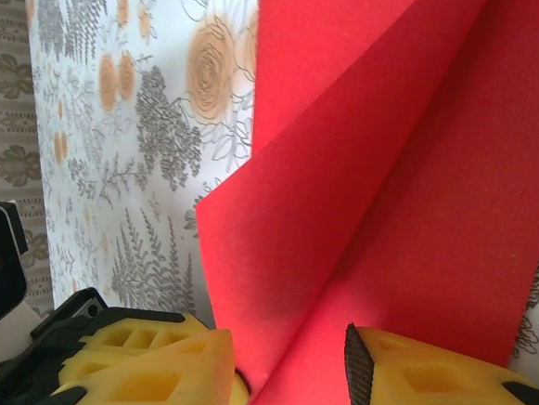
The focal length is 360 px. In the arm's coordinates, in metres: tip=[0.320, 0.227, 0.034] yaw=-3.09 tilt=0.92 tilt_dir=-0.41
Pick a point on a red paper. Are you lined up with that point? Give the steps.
Red paper: at (436, 266)
Going straight down, the gripper lands at: (348, 321)
Gap right in the picture ≈ 0.026 m
Gap up in the picture ≈ 0.022 m
Picture right, in the arm's axes = (cos(yaw), sin(yaw)) = (cos(-3.09), sin(-3.09)) = (-0.999, -0.052)
Picture up, in the arm's axes = (-sin(yaw), cos(yaw)) = (0.052, -0.999)
Move = gap right · picture right + gap up · picture up = 0.026 · (-0.999, -0.052) + 0.022 · (0.052, -0.999) = (-0.025, -0.023) m
New position = tip + move = (0.320, 0.227) + (-0.025, -0.023) = (0.295, 0.204) m
Length of the move = √((-0.025)² + (-0.023)²) = 0.034 m
Lined up (within 0.02 m)? 0.034 ≥ 0.02, so no
